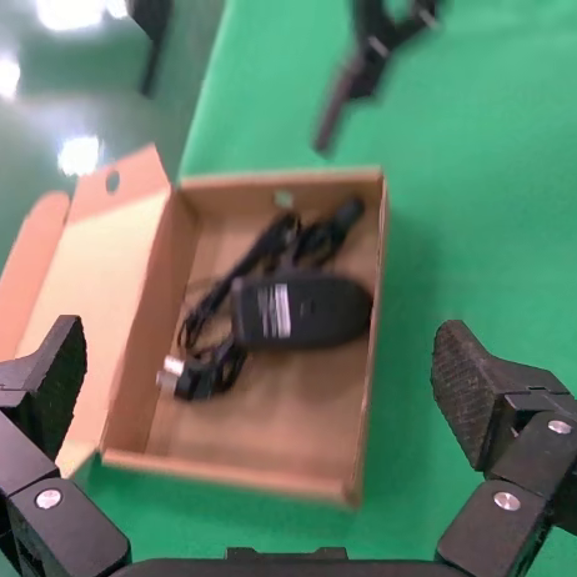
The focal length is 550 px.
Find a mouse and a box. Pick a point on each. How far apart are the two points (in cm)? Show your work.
Mouse: at (300, 310), depth ≈ 37.2 cm
Box: at (245, 463), depth ≈ 38.6 cm
Gap in the image plane ≈ 11.5 cm
Depth gap = 38.6 - 37.2 = 1.4 cm
Distance = √(gap in the image plane² + depth gap²) = √(11.5² + 1.4²) = 11.6 cm
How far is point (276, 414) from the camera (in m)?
0.390
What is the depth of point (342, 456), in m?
0.361
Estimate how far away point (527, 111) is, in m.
0.432
